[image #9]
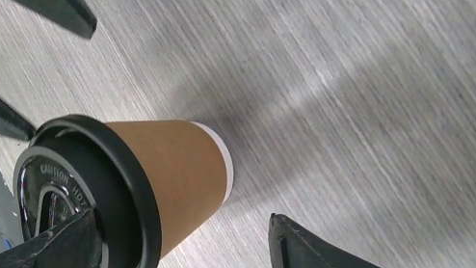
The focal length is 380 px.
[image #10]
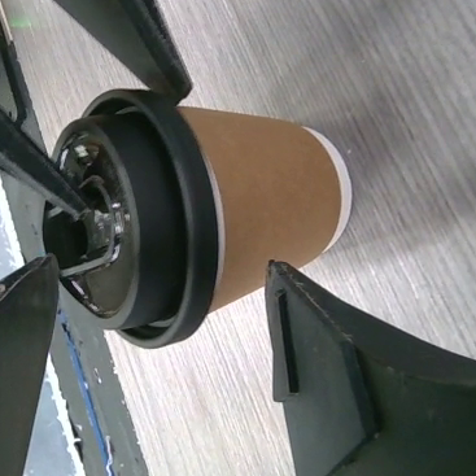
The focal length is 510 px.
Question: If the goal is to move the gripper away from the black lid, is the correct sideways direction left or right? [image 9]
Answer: right

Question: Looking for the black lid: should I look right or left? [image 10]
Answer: left

